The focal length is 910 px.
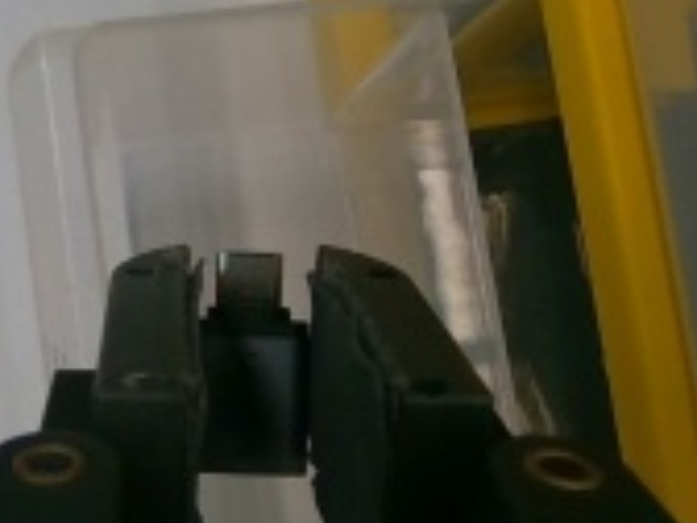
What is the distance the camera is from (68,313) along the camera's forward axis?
144mm

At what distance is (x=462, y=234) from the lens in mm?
173

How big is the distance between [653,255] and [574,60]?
0.116 ft

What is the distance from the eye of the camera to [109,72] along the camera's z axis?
0.154m

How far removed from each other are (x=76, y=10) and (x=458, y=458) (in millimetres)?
218

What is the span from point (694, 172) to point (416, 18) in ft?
0.177

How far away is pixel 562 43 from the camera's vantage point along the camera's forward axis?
16.7 centimetres

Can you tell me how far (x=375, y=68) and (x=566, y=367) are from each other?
0.422 feet

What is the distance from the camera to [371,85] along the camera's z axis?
0.567 ft

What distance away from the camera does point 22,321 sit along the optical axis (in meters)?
0.237

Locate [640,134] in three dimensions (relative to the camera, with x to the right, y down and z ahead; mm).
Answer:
(46, -21, 160)

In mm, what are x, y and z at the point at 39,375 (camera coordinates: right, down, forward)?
(-85, 32, 237)

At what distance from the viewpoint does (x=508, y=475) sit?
71mm

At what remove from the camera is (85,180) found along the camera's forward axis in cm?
14.7
